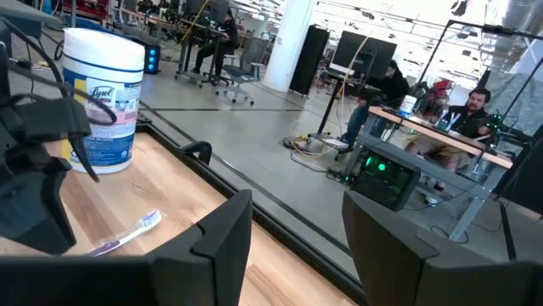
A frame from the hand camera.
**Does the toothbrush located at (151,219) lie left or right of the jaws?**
Left

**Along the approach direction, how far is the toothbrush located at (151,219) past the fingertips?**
24.8 cm

